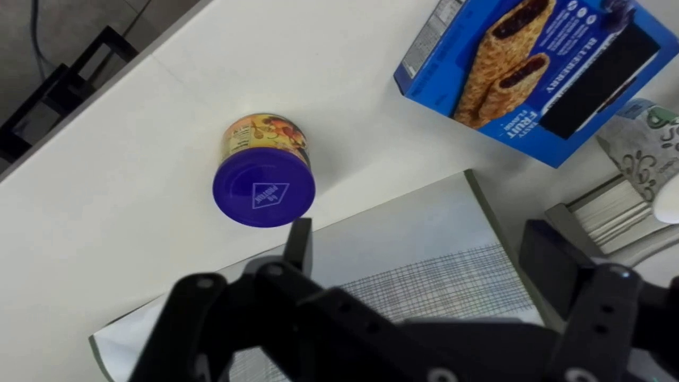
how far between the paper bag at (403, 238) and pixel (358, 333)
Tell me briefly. The segment joining the paper bag at (403, 238) and pixel (358, 333) has a length of 32.5 centimetres.
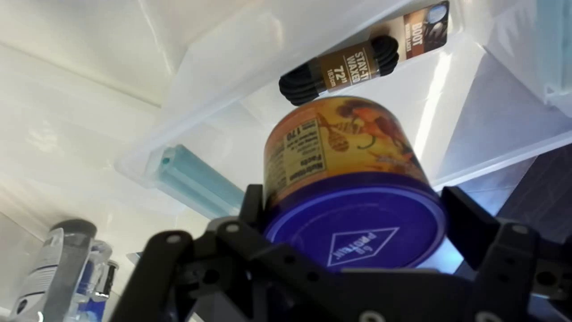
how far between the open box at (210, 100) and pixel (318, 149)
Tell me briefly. The segment joining the open box at (210, 100) and pixel (318, 149) has a length of 6.4 centimetres.
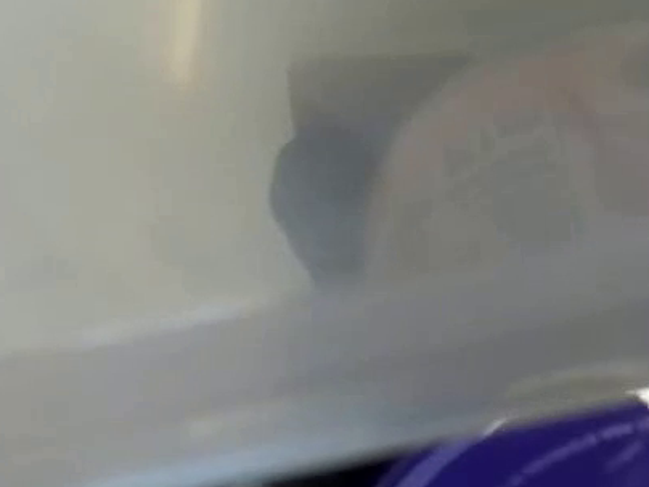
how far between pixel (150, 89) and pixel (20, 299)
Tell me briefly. The segment joining pixel (150, 89) and pixel (20, 299) has a length of 6.1 centimetres.
